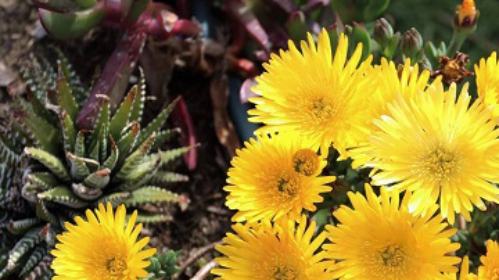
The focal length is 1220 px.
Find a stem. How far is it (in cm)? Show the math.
Pixel: (112, 76)
Edge pixels: (82, 128), (142, 31)
Size in pixels = √((142 - 82)² + (128 - 31)²) = 114 px
Real size ≈ 5.2 cm
Depth = focal length × real size / size in pixels = 1220 × 5.2 / 114 = 55.6 cm
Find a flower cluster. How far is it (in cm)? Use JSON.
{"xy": [394, 223], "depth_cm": 46.7}
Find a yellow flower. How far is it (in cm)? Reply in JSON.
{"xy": [441, 153], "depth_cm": 47.2}
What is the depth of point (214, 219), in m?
0.60
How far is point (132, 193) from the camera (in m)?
0.56
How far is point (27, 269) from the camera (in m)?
0.54
